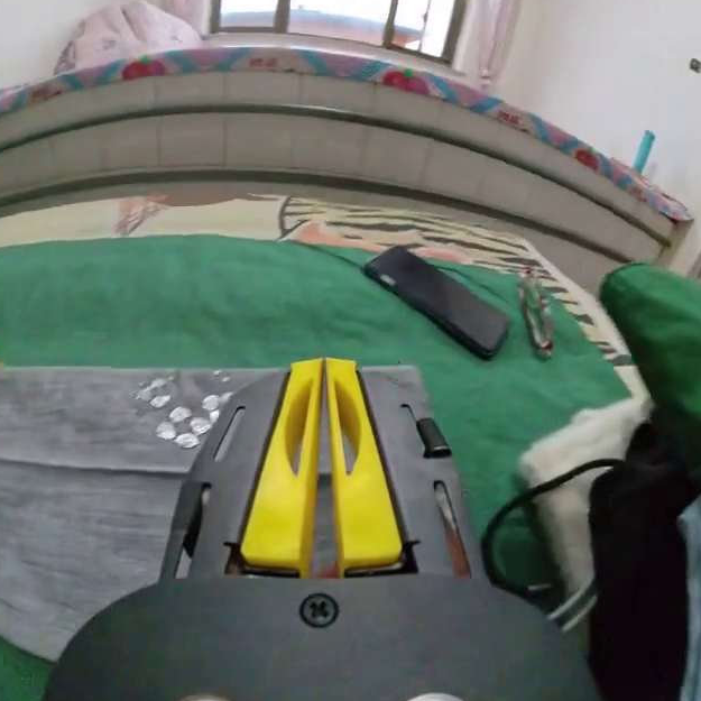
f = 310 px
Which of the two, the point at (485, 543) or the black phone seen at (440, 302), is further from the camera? The black phone seen at (440, 302) is the more distant one.
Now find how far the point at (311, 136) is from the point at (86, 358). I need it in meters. I'd say 0.841 meters.
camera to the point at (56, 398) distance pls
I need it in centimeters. Depth: 16.7 centimeters.
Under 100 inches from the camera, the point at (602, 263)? Yes
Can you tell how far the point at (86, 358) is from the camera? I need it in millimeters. Its depth is about 196 millimeters.
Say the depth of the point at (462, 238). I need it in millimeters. I'd estimate 481 millimeters.
